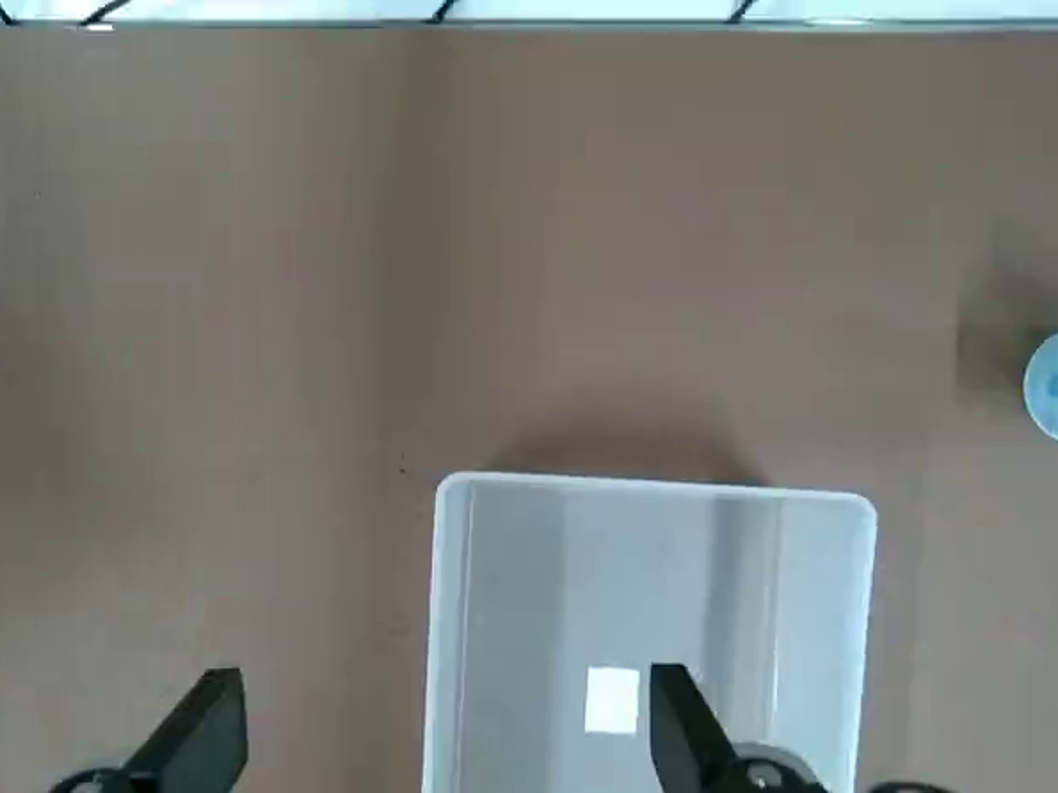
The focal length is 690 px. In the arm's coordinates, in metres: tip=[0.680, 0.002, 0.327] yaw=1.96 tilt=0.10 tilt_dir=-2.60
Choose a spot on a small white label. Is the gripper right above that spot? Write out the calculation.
Small white label: at (614, 685)
Going straight down, the gripper lands at: (488, 503)
Offset right in the picture ≈ 0.085 m
Offset up in the picture ≈ -0.127 m
Picture right, in the arm's axes = (cos(yaw), sin(yaw)) = (cos(1.96), sin(1.96)) = (-0.379, 0.925)
Picture up, in the arm's axes = (-sin(yaw), cos(yaw)) = (-0.925, -0.379)
Move = offset right × picture right + offset up × picture up = 0.085 × (-0.379, 0.925) + (-0.127) × (-0.925, -0.379) = (0.085, 0.127) m
New position = tip + move = (0.680, 0.002) + (0.085, 0.127) = (0.765, 0.129) m
Distance to move = √(0.085² + 0.127²) = 0.153 m
Lined up (within 0.02 m)? 0.153 ≥ 0.02, so no
